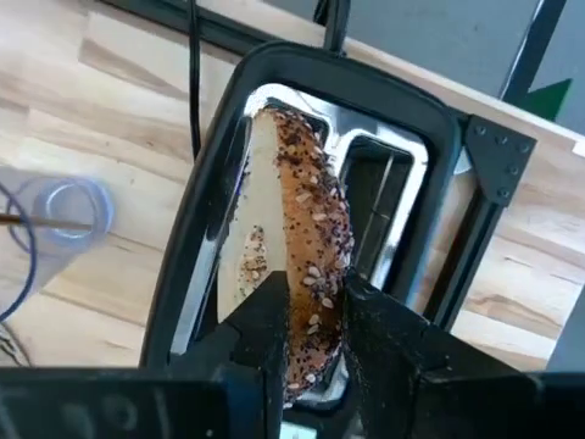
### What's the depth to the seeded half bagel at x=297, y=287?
9.9 cm

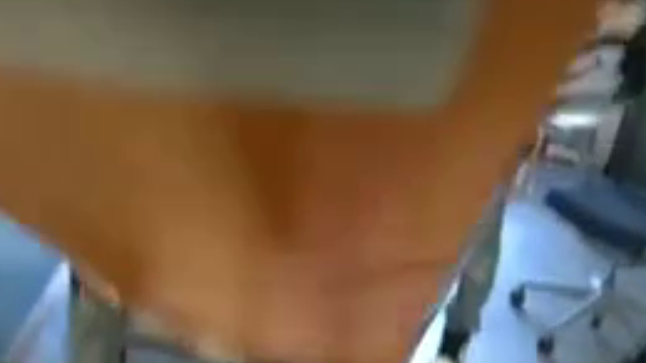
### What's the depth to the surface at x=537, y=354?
296.8 cm

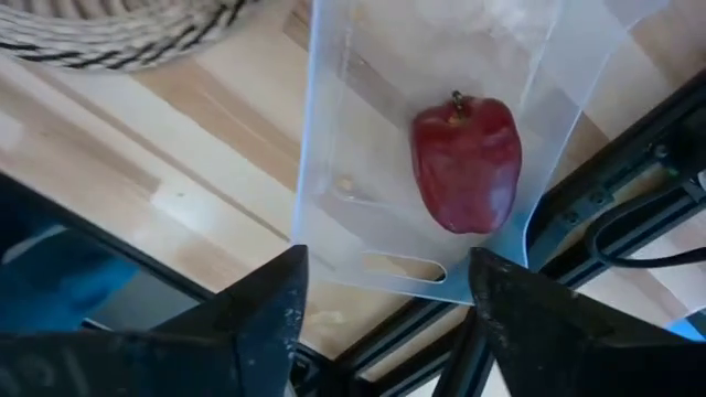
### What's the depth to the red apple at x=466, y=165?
20.4 cm

